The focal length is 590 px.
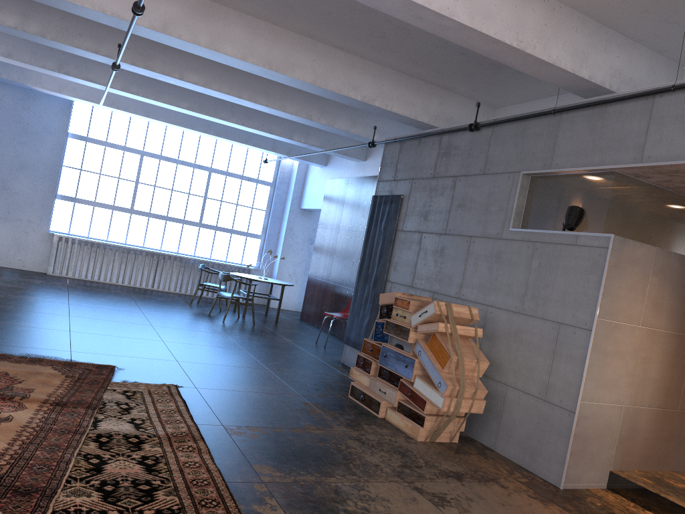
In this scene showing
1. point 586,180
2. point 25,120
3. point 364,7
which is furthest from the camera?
point 25,120

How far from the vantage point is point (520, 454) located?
536 cm

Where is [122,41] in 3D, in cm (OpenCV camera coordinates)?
(-319, -296, 768)

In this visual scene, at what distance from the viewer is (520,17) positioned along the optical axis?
4.78m

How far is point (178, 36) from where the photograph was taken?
6.28m

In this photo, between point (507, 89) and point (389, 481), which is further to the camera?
point (507, 89)

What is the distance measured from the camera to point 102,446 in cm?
387

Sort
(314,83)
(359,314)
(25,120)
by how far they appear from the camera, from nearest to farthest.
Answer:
(314,83), (359,314), (25,120)

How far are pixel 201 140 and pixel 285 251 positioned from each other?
3.22 meters

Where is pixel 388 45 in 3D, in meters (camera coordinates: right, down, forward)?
(0.24, -2.52, 6.65)

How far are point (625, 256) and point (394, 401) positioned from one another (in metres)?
2.56

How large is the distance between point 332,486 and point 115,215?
1084 centimetres

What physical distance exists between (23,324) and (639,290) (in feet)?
22.3

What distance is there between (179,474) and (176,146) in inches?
438

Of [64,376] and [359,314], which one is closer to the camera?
[64,376]

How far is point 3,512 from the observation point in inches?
111

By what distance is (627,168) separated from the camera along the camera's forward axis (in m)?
4.95

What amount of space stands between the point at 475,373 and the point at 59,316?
577 centimetres

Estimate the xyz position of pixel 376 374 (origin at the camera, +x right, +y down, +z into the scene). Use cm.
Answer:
(10, 117, 663)

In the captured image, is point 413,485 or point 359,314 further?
point 359,314

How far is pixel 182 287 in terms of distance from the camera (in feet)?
44.4

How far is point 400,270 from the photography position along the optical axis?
304 inches

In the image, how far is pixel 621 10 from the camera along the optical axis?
488 centimetres
